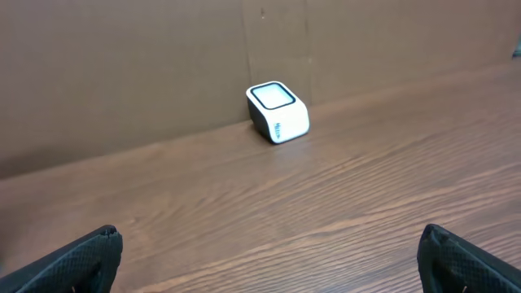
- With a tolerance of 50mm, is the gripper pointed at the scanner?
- nope
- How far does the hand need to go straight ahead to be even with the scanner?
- 411mm
